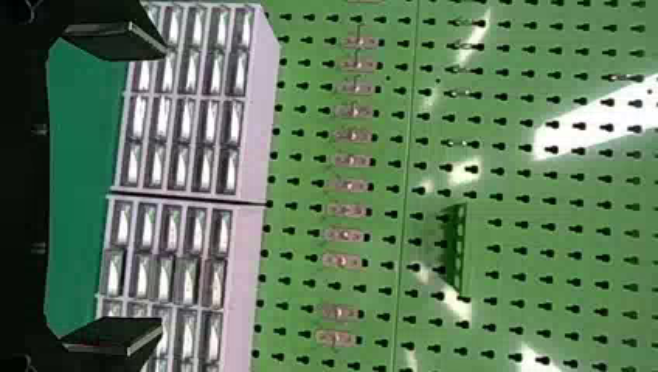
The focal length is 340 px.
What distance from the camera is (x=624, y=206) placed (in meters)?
0.621

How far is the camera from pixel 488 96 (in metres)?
0.658

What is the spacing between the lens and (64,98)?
46.4cm

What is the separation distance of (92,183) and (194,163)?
0.158m

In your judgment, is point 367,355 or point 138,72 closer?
point 138,72

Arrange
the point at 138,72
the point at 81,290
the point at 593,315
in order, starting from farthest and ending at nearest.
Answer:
the point at 593,315 → the point at 138,72 → the point at 81,290

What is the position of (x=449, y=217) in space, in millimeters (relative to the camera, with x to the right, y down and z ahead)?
(231, 56, 652)

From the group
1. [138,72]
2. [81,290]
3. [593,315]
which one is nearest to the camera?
[81,290]

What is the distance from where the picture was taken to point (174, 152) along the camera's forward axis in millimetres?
547

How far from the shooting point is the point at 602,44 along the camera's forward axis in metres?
0.646

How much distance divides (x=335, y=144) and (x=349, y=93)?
10.9 cm

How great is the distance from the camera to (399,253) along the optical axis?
25.61 inches

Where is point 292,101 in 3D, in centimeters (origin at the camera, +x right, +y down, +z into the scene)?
(-7.8, -18.1, 69.2)

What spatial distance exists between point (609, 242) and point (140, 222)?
2.728 feet

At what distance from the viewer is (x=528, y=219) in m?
0.634

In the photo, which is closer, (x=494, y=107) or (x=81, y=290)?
(x=81, y=290)

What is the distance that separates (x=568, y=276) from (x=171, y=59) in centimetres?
80.8

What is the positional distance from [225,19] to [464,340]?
0.714 meters

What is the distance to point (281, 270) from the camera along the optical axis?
667mm

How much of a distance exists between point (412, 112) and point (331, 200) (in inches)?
9.40

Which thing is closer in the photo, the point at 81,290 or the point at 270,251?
the point at 81,290

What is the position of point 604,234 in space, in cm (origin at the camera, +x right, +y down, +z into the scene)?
(52.2, 8.7, 63.2)

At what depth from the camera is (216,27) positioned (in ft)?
1.837
